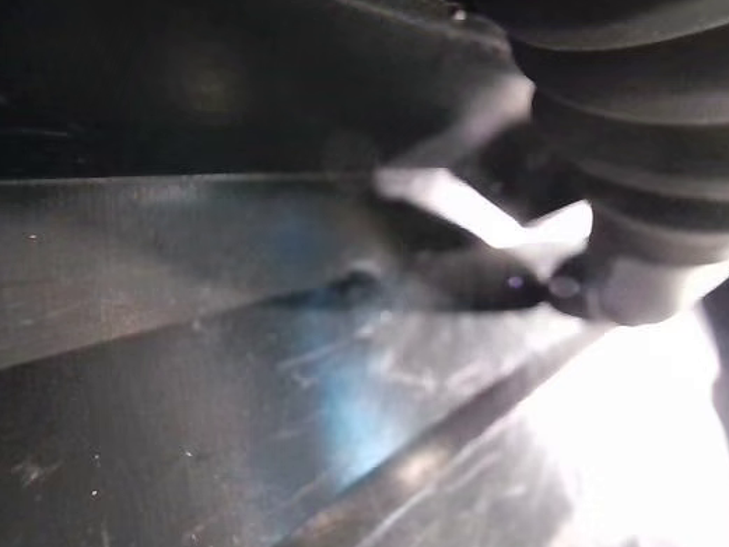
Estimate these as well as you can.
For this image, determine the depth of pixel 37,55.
7.8 centimetres

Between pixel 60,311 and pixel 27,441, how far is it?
2.0 centimetres

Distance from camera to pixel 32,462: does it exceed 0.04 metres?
Yes

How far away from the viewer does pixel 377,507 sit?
9.3 centimetres

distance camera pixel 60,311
6.8 centimetres

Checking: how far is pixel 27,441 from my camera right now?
6.2 centimetres

